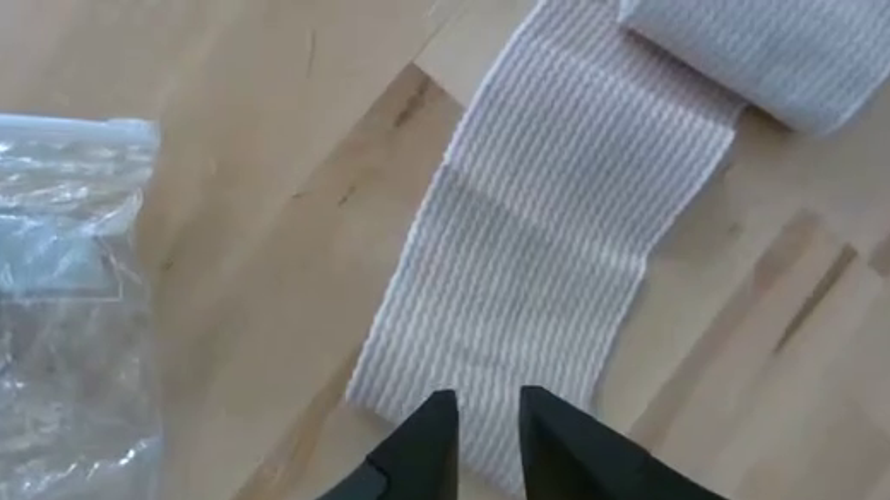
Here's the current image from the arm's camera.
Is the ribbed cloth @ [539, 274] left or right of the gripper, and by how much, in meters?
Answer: Probably 0.025 meters right.
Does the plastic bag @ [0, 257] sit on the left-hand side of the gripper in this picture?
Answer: Yes
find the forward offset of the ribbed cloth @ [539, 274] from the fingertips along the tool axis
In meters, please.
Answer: 0.077 meters or so.
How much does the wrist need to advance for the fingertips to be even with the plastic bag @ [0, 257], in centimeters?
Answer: 4.5 centimeters more.
